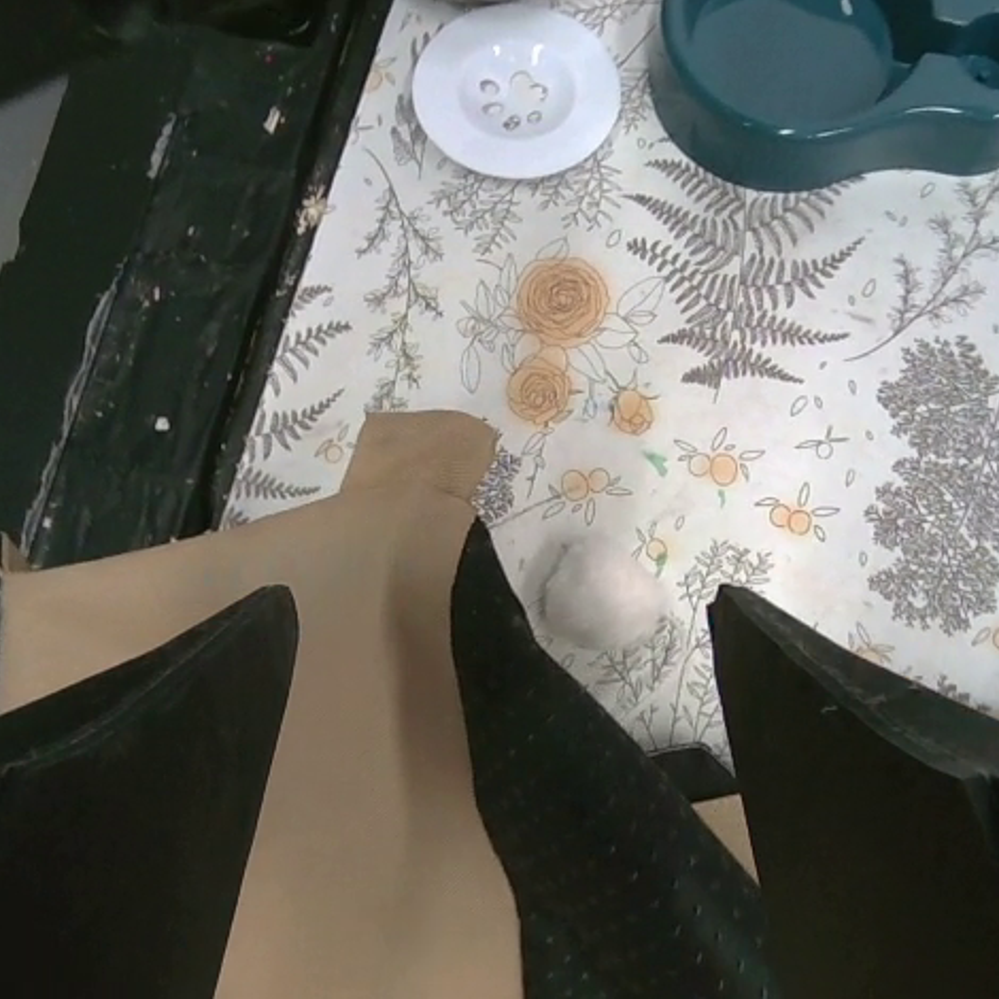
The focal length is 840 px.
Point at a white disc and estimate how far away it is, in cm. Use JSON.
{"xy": [517, 66], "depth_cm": 36.8}
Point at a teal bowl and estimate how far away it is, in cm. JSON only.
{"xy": [851, 66], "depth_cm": 35.5}
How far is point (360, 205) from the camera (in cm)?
36.9
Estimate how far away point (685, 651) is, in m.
0.330
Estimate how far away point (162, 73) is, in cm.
38.7
